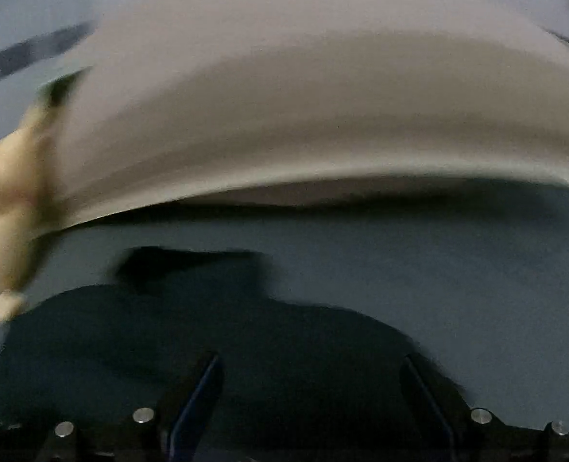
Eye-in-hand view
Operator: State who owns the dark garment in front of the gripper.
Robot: Can't tell from the photo.
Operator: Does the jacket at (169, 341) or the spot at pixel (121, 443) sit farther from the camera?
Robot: The jacket at (169, 341)
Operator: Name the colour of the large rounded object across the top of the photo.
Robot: Beige.
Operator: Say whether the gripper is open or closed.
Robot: The gripper is open.
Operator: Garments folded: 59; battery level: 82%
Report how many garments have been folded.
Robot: 59 garments have been folded.
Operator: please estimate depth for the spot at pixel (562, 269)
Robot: 23.6 centimetres
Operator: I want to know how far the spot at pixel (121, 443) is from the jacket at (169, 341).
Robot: 16.5 centimetres
